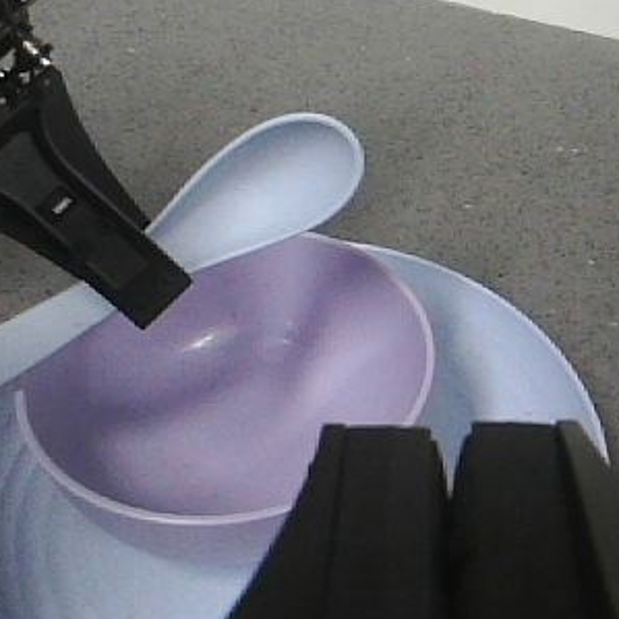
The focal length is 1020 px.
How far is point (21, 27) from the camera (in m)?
0.296
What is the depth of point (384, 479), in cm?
9.9
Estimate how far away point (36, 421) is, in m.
0.321
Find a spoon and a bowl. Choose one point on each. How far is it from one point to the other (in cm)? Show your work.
Spoon: pixel (290, 170), depth ≈ 33.7 cm
Bowl: pixel (181, 425), depth ≈ 38.3 cm
Offset in the image plane ≈ 10.4 cm
Depth offset = 38.3 − 33.7 = 4.6 cm
Straight-line distance = √(offset in the image plane² + depth offset²) = √(10.4² + 4.6²) = 11.4 cm
